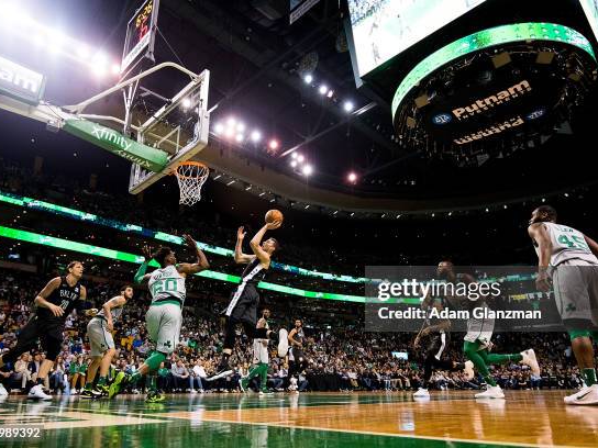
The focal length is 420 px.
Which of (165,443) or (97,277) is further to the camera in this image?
(97,277)

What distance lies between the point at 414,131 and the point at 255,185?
1515 cm

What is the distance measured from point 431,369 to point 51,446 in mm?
6587

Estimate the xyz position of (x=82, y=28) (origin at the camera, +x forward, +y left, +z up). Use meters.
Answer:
(14.58, 7.42, 6.75)

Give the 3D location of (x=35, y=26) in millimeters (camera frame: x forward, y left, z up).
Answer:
(9013, 5587, 4190)

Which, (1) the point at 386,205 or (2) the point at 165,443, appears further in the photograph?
(1) the point at 386,205

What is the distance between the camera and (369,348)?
28.5m

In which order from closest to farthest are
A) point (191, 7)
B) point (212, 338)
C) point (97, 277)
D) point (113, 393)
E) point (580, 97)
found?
point (113, 393), point (580, 97), point (191, 7), point (212, 338), point (97, 277)

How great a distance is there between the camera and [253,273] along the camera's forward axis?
17.7 ft

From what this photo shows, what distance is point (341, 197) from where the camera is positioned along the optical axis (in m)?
30.6

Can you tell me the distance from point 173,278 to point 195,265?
11.5 inches

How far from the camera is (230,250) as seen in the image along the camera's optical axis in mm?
27578

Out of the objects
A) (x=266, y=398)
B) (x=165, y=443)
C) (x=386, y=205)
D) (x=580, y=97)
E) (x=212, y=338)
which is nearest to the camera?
(x=165, y=443)

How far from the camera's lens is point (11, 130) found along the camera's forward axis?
2094 centimetres

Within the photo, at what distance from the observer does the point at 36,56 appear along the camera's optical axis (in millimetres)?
14361

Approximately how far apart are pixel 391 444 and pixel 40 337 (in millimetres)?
5644

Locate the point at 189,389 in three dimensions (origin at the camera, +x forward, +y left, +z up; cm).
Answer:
(1221, 316, -478)

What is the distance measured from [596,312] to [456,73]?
669 cm

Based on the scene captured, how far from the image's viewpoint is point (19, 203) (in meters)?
19.9

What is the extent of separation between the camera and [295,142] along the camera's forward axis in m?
24.8

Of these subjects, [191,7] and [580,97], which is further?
[191,7]

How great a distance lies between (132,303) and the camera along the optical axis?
68.3 feet

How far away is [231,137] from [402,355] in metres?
18.1
